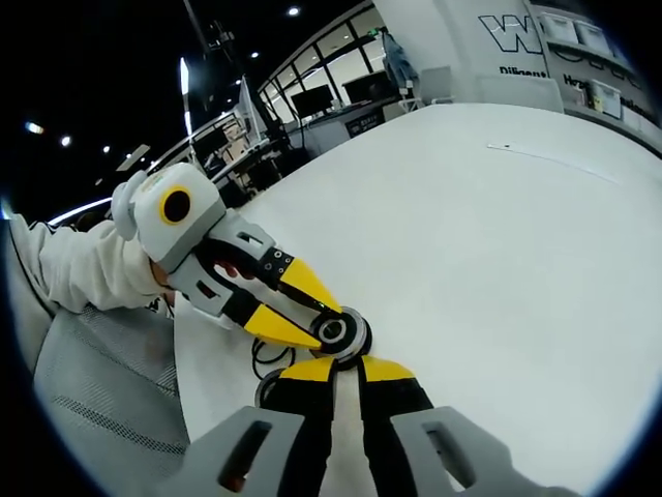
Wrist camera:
The camera's distance to pixel (207,293) comes out to 13.2 cm.
The estimated depth of pixel (295,413) from the camera is 5.4 cm.
Between pixel (251,300) and pixel (401,86), the one closer to the camera is pixel (251,300).
